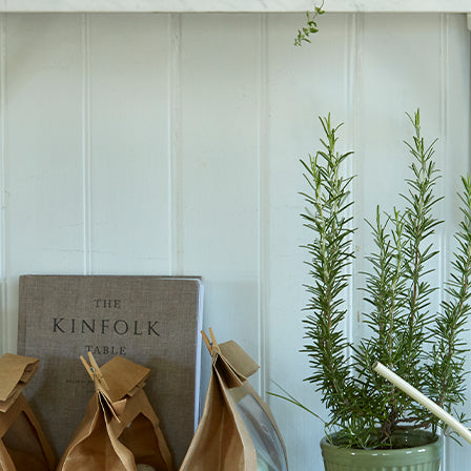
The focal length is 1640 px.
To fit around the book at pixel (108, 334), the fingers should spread 0.23 m.
